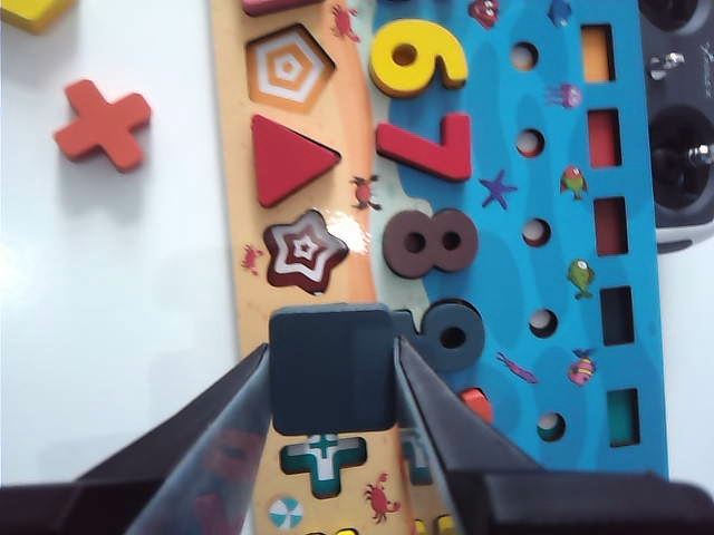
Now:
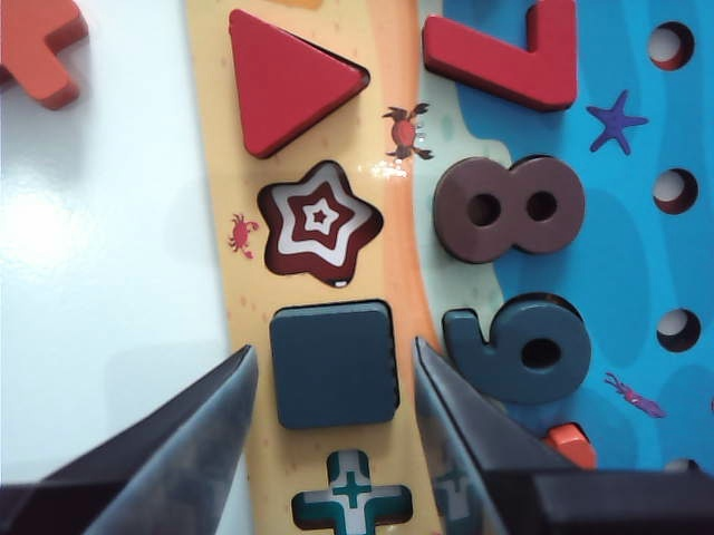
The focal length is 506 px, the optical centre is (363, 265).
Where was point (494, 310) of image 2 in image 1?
[423, 310]
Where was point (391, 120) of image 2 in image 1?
[354, 185]
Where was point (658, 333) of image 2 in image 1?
[530, 325]
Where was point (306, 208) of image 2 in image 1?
[295, 242]
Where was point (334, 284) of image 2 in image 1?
[313, 293]
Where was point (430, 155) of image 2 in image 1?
[380, 207]
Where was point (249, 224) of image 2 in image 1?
[256, 252]
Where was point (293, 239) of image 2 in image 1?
[286, 262]
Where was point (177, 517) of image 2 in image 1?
on the gripper
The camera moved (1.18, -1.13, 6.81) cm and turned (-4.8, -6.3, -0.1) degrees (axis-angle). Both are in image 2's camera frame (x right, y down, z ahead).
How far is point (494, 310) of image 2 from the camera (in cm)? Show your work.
Same point in image 1: (423, 310)
Lens distortion: small
Corrected for the turn = (423, 310) rotated by (4.8, 6.3, 0.1) degrees = (480, 268)
Disparity in y = 268 - 310 = -42 px
Pixels from centre = 268 - 265 = 3 px
Depth = (focal length × move down - pixels from centre × move ahead) / disparity = (506 × (-1.13) - 3 × 6.81) / (-42) = (-571.78 - 20.43) / (-42) = -592.21 / (-42) = 14.1 cm
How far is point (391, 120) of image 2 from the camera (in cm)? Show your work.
Same point in image 1: (354, 185)
Lens distortion: small
Corrected for the turn = (354, 185) rotated by (4.8, 6.3, 0.1) degrees = (410, 140)
Disparity in y = 140 - 120 = 20 px
Pixels from centre = 140 - 265 = -125 px
Depth = (focal length × move down - pixels from centre × move ahead) / disparity = (506 × (-1.13) - (-125) × 6.81) / 20 = (-571.78 - (-851.25)) / 20 = 279.47 / 20 = 14.0 cm
